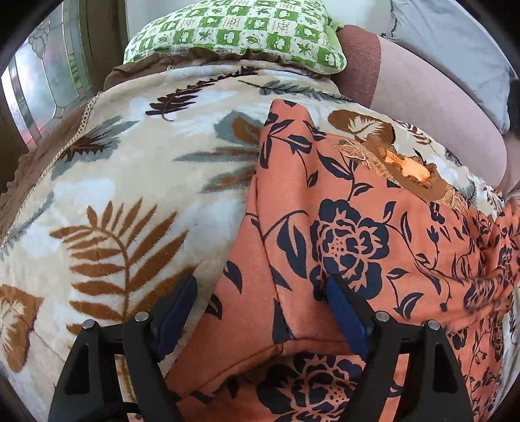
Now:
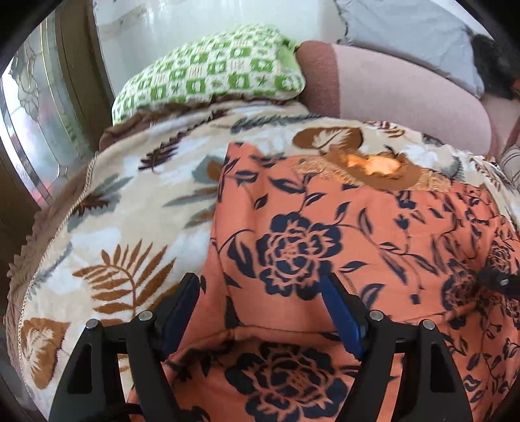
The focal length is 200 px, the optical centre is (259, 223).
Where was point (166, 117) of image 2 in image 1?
[188, 62]
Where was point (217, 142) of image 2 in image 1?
[244, 99]
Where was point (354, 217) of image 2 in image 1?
[398, 220]
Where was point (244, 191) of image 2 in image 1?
[300, 161]
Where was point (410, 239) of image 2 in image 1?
[438, 254]
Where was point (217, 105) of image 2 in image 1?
[248, 62]
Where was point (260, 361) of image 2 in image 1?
[295, 375]
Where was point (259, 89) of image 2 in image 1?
[298, 56]
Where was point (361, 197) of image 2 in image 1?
[403, 199]
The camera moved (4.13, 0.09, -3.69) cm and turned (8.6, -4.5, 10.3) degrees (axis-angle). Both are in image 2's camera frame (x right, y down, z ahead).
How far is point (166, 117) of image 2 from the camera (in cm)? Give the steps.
In image 1: (188, 62)
Lens distortion: too large to triangulate
Depth by eye ≈ 33.0 cm
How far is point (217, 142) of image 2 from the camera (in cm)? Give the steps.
In image 1: (244, 99)
Lens distortion: too large to triangulate
Depth by eye ≈ 30.6 cm
